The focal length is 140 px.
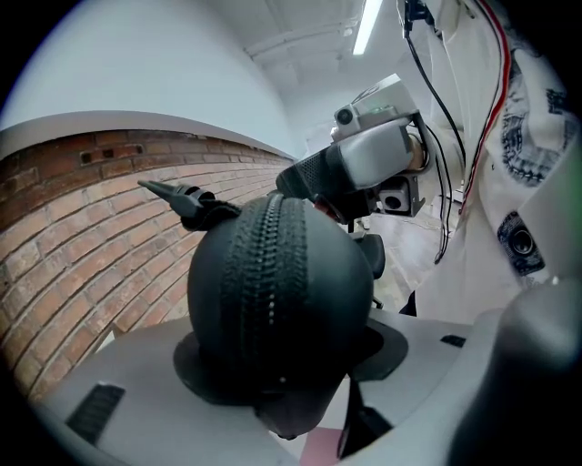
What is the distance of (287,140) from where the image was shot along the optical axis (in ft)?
5.85

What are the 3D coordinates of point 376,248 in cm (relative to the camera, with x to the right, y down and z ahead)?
(59.4, 9.1, 85.0)

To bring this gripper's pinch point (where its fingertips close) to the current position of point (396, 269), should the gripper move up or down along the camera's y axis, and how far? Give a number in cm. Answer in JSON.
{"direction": "down", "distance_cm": 30.9}

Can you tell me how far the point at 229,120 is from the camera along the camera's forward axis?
0.59m

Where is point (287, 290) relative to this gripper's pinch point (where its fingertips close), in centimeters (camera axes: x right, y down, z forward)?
(-0.9, -2.6, -4.5)

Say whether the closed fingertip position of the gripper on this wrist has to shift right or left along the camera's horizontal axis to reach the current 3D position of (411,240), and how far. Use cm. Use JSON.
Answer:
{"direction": "right", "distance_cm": 167.0}

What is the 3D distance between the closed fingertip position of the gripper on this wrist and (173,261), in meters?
0.52

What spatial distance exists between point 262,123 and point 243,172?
547 mm

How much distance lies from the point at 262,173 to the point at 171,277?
1.13m

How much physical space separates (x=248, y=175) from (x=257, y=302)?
1.10 metres

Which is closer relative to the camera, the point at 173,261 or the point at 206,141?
the point at 173,261

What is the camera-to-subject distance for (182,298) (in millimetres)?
408

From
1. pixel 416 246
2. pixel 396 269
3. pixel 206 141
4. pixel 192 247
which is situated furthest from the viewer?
pixel 416 246

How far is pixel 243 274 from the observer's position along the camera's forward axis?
66 mm

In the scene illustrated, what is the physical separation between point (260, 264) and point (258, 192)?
1.13 m

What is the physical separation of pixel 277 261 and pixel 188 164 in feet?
2.34

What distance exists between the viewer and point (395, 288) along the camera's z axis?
1.04 m

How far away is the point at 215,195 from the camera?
65.4cm

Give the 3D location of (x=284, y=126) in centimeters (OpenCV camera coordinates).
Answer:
(-8.4, -158.9, 170.6)

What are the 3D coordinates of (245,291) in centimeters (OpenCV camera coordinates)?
(-2.2, 2.8, 6.4)

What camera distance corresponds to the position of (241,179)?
89.8 centimetres

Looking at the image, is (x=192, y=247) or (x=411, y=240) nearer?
(x=192, y=247)

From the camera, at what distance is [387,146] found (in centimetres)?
6.3

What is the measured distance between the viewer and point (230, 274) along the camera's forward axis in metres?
0.07

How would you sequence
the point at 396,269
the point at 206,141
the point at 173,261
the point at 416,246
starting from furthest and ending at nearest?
the point at 416,246 → the point at 396,269 → the point at 206,141 → the point at 173,261

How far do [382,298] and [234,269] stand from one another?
4.457ft

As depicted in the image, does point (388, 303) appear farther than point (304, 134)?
No
